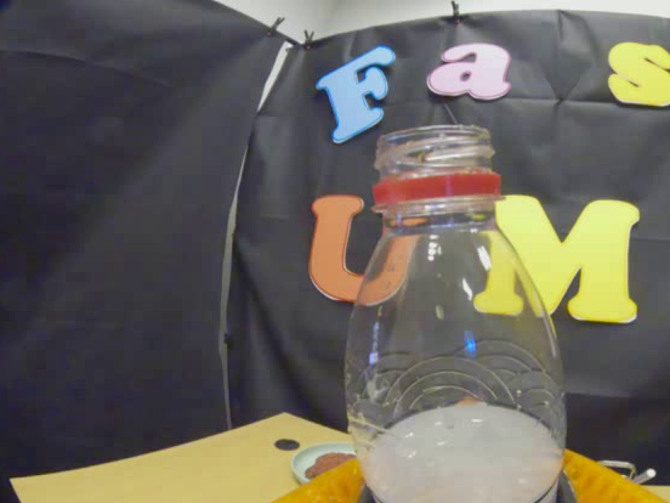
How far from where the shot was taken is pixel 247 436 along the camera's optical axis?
30.00 inches

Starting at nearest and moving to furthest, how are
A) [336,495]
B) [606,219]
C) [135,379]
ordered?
[336,495]
[606,219]
[135,379]

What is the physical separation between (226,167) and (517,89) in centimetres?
88.6

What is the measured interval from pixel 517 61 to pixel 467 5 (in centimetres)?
45.2

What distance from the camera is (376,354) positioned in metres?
0.092

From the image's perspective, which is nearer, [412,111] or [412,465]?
[412,465]

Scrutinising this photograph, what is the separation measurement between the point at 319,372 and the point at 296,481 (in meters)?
0.396

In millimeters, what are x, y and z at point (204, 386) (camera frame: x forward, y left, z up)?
(1062, 406, -421)

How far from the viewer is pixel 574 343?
630 mm

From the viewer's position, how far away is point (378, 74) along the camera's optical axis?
44.57 inches

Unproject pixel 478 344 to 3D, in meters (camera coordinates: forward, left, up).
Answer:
(0.081, -0.031, -0.024)

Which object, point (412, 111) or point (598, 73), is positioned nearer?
point (598, 73)

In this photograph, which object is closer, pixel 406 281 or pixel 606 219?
pixel 406 281

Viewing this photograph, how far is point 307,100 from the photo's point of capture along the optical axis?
129.5 centimetres

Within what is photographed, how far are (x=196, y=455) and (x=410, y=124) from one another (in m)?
1.016

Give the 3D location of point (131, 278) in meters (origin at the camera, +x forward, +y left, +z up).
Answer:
(0.985, 0.566, -0.061)

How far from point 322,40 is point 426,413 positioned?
163.0 cm

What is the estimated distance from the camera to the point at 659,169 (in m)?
0.605

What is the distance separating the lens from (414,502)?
0.271 feet

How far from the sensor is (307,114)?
125.8cm

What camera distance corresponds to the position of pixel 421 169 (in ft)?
0.303

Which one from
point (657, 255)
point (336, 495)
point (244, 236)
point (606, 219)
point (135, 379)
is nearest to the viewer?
point (336, 495)

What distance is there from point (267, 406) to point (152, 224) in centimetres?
66.0
